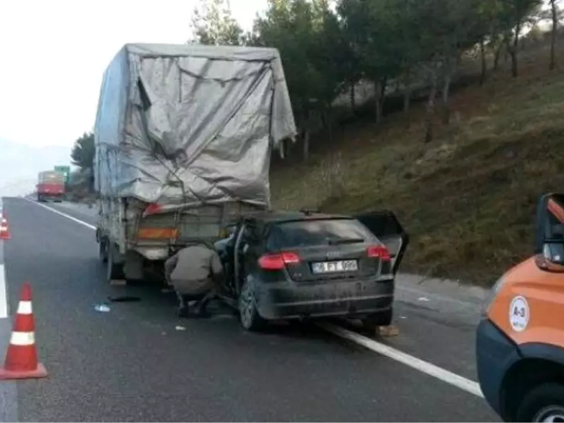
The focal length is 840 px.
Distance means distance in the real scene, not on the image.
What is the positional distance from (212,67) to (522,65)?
128 ft

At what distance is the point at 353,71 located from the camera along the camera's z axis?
48536 mm

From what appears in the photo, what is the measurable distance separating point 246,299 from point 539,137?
12.7 meters

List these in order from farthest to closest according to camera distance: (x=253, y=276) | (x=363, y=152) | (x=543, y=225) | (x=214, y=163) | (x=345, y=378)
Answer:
(x=363, y=152)
(x=214, y=163)
(x=253, y=276)
(x=345, y=378)
(x=543, y=225)

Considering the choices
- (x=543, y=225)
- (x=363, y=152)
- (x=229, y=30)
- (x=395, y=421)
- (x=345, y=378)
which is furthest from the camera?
(x=229, y=30)

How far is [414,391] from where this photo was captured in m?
6.72

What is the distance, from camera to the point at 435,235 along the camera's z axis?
52.6ft

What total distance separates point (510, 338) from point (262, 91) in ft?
28.3

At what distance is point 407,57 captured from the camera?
137 feet

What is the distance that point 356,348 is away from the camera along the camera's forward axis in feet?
28.3

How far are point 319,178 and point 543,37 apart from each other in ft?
90.5

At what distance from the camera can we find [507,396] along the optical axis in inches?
180

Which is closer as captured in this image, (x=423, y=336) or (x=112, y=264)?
(x=423, y=336)

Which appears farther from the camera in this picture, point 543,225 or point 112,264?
point 112,264

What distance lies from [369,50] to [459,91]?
19.5 ft

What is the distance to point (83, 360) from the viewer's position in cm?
801

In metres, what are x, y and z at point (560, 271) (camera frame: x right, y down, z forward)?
(1.37, 0.29, 4.14)

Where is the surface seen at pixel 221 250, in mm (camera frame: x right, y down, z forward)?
(-779, 509, 10865)

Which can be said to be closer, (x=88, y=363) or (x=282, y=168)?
(x=88, y=363)

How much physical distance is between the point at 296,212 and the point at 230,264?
104 centimetres

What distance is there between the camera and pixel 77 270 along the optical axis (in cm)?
1586

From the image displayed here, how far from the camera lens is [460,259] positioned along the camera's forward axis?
13988 mm

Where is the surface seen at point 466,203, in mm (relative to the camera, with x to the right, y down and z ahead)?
(3880, -171, 17693)
